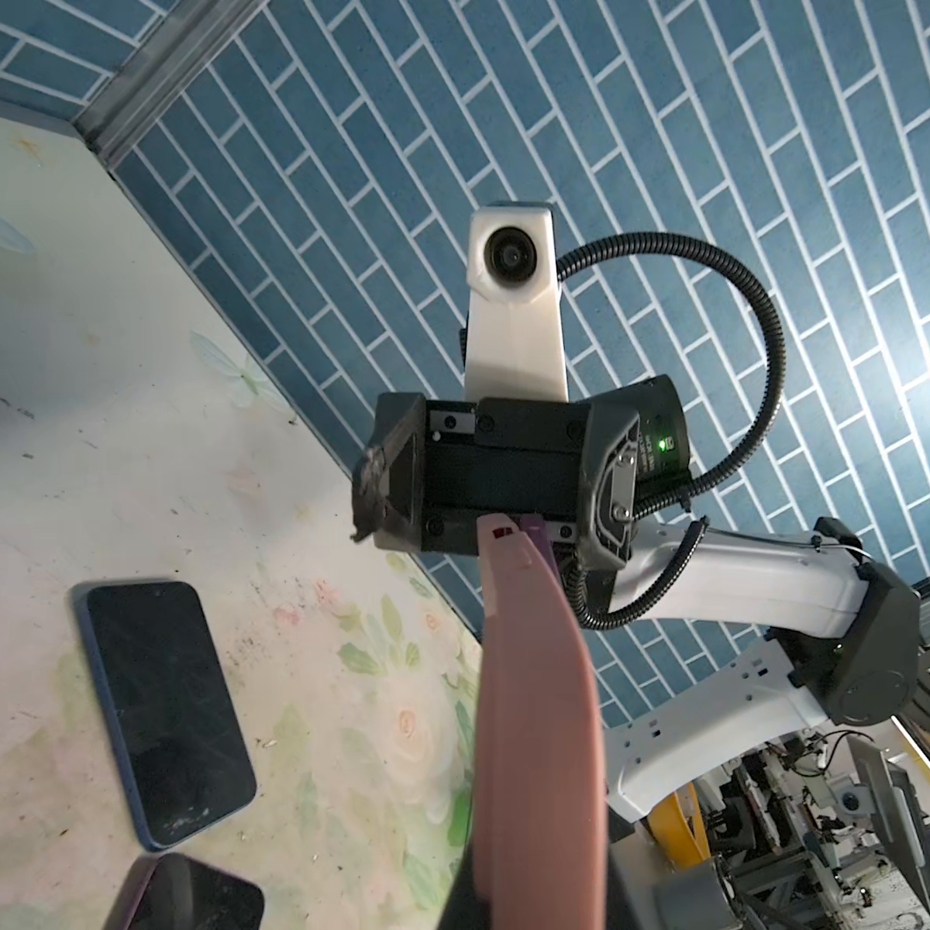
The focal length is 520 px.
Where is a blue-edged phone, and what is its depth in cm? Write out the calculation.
Pixel: (153, 656)
Edges: (130, 584), (203, 827)
Apparent size = √((203 − 130)² + (827 − 584)²) = 254 px
True size ≈ 14.6 cm
Depth = focal length × true size / apparent size = 520 × 14.6 / 254 = 29.9 cm
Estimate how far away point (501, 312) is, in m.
0.20
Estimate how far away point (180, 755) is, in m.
0.31
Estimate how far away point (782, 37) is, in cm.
52.2
